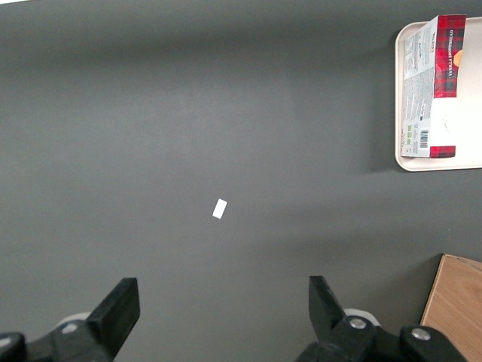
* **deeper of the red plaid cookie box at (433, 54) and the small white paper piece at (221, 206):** small white paper piece
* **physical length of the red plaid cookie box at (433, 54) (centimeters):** 19.9
